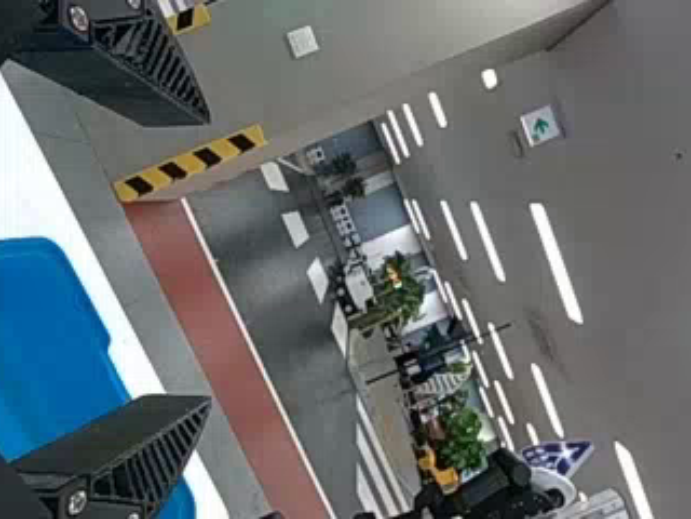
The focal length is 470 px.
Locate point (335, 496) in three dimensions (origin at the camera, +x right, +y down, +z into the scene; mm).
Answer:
(-74, 1959, 3891)

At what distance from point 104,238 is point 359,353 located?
6.844m

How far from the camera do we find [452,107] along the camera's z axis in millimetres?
5851

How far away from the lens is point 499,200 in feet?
17.991

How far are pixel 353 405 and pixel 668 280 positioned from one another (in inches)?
172.65

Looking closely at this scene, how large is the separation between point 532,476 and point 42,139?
2389mm

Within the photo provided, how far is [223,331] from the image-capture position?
3207 millimetres

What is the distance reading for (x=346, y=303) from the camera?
9.876 metres

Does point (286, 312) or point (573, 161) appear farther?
point (286, 312)

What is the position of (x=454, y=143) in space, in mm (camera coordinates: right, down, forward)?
(1554, -1640, 6546)

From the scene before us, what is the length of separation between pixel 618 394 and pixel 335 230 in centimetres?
768.1

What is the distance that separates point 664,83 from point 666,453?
3232 millimetres

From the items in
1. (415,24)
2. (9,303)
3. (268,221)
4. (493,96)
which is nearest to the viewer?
(9,303)

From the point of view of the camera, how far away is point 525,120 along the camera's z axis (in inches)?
128.09

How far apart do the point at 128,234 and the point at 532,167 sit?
132.65 inches

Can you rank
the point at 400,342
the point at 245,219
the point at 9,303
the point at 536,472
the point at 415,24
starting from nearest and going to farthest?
the point at 9,303 < the point at 536,472 < the point at 415,24 < the point at 245,219 < the point at 400,342

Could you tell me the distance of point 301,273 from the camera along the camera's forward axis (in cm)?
675.8

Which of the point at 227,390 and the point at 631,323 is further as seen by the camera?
the point at 631,323

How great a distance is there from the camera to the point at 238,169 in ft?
9.780

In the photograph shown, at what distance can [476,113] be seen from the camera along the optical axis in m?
5.081

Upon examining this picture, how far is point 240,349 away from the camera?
3349mm

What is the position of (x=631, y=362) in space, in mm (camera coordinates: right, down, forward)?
(2427, 874, 3780)

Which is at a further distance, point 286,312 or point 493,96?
point 286,312
